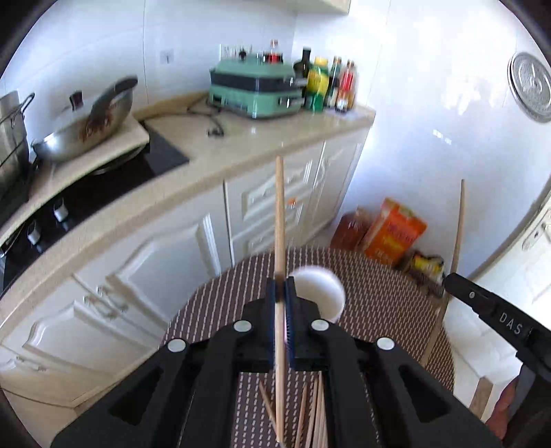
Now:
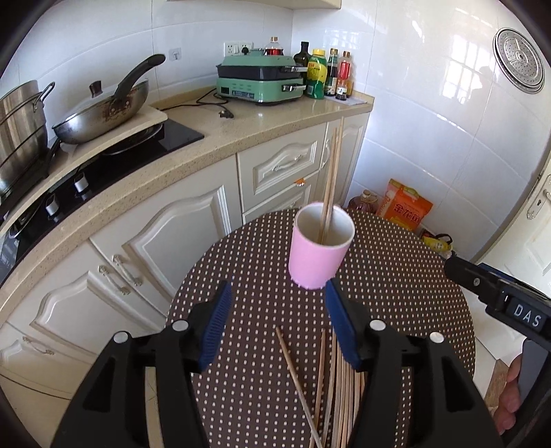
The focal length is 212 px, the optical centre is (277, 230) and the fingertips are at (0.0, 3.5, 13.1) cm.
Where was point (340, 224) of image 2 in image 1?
[334, 291]
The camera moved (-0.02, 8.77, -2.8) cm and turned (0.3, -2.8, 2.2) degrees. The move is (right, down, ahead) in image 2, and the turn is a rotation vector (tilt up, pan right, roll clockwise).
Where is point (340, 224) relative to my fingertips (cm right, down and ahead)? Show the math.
Match in image 1: (334, 291)
Lens distortion: small
With the camera's turn undone = (334, 291) rotated by (-0.3, 2.8, -2.2) degrees = (348, 291)
Shift in y = 291 - 224 = 67 px
Pixels from centre = 291 - 230 = 61 px
Depth = (focal length · move down - pixels from centre · move ahead) / shift = (212 · 8.77 - 61 · (-2.8)) / 67 = (1859.24 - (-170.8)) / 67 = 2030.04 / 67 = 30.3 cm
Right of the camera ≈ 9.4 cm
Down from the camera ≈ -1.0 cm
From the fingertips = (right, down, depth) - fingertips = (9.4, -1.0, 30.3) - (0.0, 3.5, 13.1) = (9.4, -4.5, 17.2) cm
Between the fingers? no
